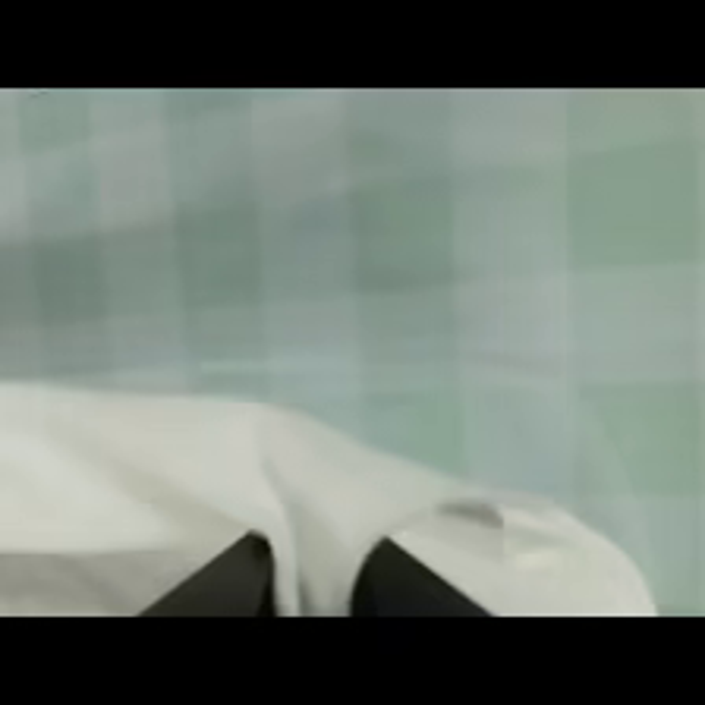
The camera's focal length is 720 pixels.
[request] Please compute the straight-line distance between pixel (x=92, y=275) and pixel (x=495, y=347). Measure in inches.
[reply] 7.0
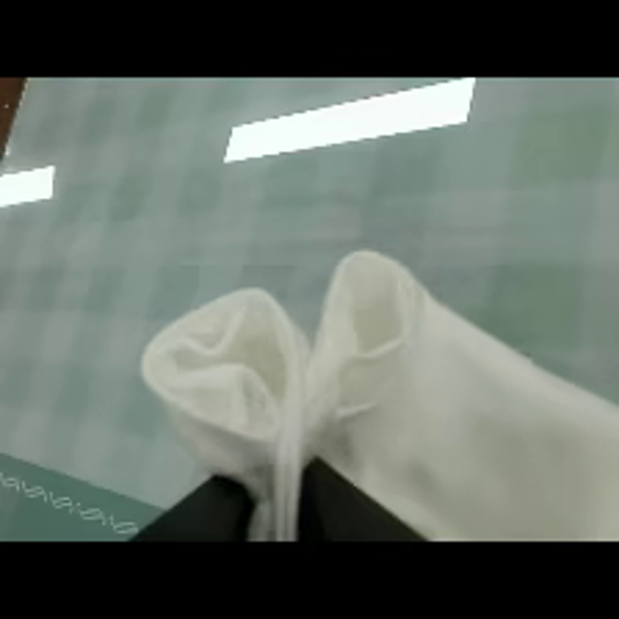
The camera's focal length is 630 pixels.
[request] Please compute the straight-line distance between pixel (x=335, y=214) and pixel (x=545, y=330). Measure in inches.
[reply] 5.1
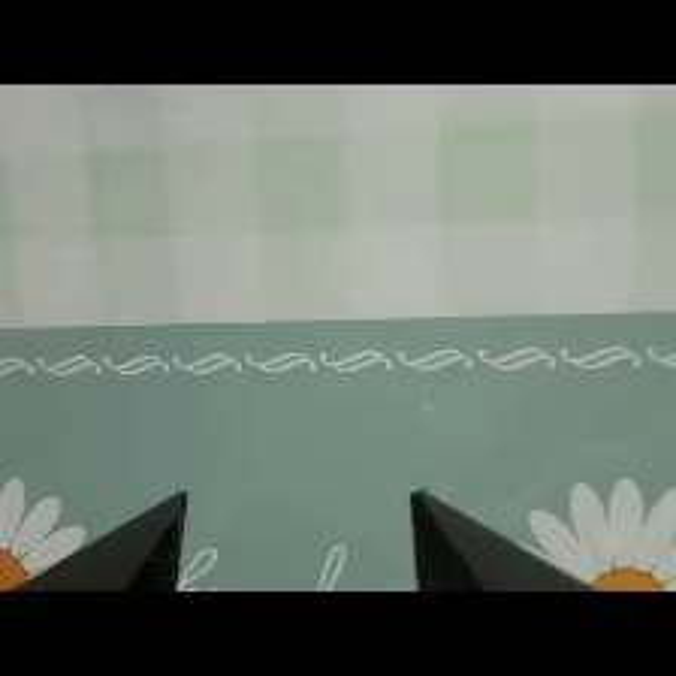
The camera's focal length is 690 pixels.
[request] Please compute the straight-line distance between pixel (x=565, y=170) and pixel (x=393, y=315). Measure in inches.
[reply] 3.6
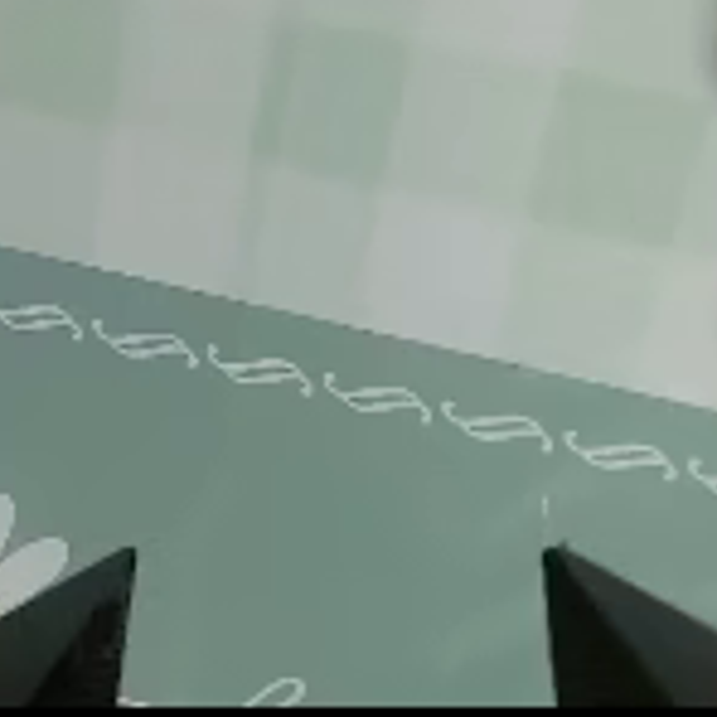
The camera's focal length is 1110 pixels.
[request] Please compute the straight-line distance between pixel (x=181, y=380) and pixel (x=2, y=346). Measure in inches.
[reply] 2.2
